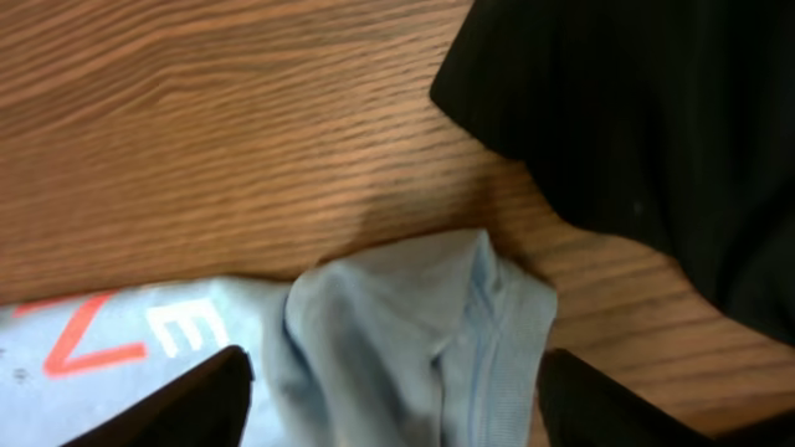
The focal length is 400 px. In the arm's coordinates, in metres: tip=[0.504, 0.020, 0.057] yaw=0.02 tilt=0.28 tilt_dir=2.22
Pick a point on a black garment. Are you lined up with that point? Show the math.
Black garment: at (630, 92)
Spot straight below the gripper: (417, 293)
Error right in the image ≈ 0.061 m
Error up in the image ≈ 0.067 m
Image right, in the arm's axes = (cos(yaw), sin(yaw)) = (cos(0.02), sin(0.02)) = (1.000, 0.020)
Image up, in the arm's axes = (-sin(yaw), cos(yaw)) = (-0.020, 1.000)
Move = error right × image right + error up × image up = 0.061 × (1.000, 0.020) + 0.067 × (-0.020, 1.000) = (0.060, 0.068) m
Target = tip + move = (0.504, 0.020) + (0.060, 0.068) = (0.564, 0.088) m
Distance to move = √(0.060² + 0.068²) = 0.091 m
Lined up (within 0.02 m)? 0.091 ≥ 0.02, so no
